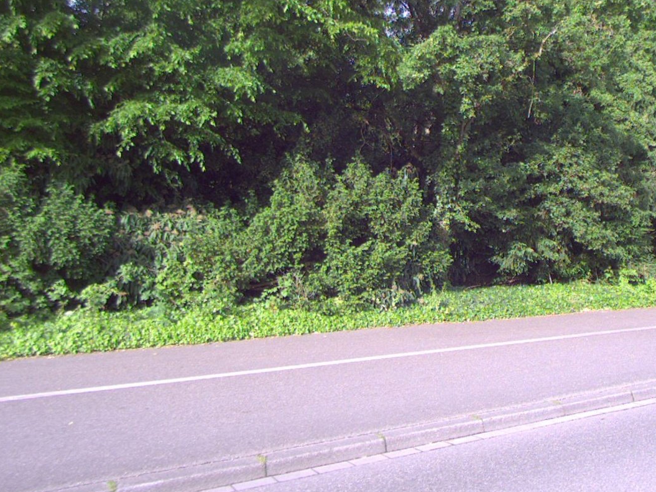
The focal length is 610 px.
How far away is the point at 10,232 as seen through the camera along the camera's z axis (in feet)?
27.9

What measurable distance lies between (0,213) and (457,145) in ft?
26.5

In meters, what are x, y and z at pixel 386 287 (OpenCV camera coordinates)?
(1.04, 0.71, 10.81)

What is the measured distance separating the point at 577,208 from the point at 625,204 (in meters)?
1.12

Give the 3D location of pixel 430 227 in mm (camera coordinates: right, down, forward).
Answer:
(2194, -377, 12897)

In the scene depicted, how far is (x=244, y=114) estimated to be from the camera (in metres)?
9.86

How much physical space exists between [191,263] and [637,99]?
41.4 feet

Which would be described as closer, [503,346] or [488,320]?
[503,346]

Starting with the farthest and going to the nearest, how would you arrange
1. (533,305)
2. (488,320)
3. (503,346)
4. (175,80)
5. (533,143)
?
(533,143)
(533,305)
(488,320)
(175,80)
(503,346)

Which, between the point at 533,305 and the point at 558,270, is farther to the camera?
the point at 558,270

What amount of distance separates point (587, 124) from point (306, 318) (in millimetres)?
8310

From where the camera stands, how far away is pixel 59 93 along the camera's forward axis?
8.51m

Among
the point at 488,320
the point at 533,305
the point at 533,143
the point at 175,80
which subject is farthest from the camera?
the point at 533,143

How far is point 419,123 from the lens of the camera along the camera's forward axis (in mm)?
14996

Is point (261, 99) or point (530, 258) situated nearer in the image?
point (261, 99)

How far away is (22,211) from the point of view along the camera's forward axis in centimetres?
907

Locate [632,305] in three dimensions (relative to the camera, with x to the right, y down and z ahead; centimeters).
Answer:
(635, 118, 1242)

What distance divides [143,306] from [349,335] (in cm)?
341

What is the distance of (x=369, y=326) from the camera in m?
9.83

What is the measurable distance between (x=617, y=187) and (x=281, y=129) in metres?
7.68

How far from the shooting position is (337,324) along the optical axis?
9.57 meters

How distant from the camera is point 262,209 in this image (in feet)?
32.4

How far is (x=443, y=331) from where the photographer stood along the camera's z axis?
31.5 feet
